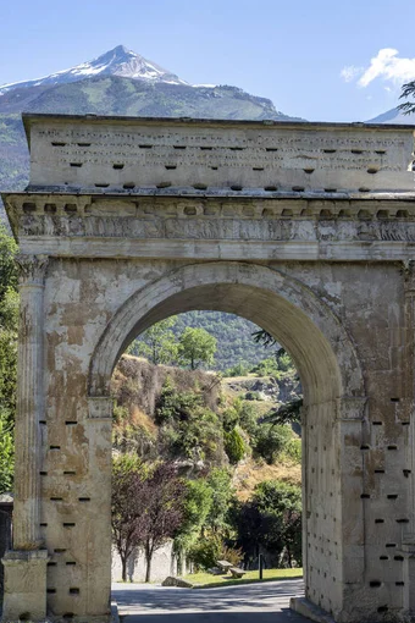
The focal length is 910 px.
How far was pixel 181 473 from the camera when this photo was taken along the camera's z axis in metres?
49.3

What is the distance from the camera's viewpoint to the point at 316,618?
55.6 ft

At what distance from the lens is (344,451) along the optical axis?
639 inches

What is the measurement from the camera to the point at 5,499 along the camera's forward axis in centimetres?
2053

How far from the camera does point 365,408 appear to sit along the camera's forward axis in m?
16.4

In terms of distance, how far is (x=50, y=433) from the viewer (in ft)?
51.9

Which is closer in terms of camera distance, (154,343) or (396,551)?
(396,551)

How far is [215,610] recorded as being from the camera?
2102 cm

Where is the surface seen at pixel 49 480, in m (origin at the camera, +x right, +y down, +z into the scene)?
(-2.73, 2.92, 15.66)

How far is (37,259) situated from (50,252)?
268 millimetres

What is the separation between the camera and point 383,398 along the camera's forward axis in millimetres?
16466

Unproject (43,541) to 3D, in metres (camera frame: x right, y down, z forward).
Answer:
(-2.80, 3.92, 15.42)

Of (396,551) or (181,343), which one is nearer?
(396,551)

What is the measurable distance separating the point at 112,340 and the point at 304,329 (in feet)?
12.2

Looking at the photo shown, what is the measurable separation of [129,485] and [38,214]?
23.3m

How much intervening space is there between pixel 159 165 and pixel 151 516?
25.0 metres

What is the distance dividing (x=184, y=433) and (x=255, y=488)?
502 centimetres

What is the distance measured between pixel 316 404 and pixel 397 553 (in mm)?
3624

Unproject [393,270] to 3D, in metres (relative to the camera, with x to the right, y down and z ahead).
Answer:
(3.43, -0.75, 16.83)

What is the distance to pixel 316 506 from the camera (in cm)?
1838

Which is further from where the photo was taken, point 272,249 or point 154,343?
point 154,343
